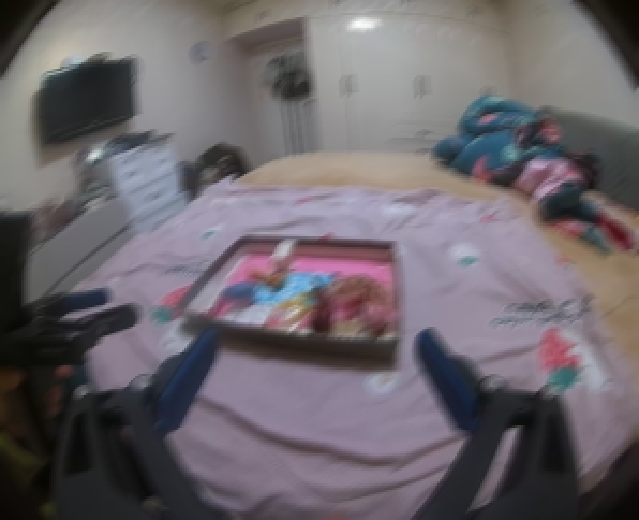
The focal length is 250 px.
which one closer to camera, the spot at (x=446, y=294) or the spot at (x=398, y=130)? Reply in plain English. the spot at (x=446, y=294)
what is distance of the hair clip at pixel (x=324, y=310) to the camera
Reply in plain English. Somewhere near 0.308 metres.
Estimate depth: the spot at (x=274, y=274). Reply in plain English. Looks like 0.431 metres.
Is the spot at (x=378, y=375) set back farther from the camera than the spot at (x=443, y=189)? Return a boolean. False
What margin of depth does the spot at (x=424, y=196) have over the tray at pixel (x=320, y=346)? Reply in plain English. The gap is 0.391 metres.
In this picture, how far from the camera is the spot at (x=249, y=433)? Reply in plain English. 0.195 metres from the camera.
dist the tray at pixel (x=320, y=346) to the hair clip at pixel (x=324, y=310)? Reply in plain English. Close to 0.053 metres.
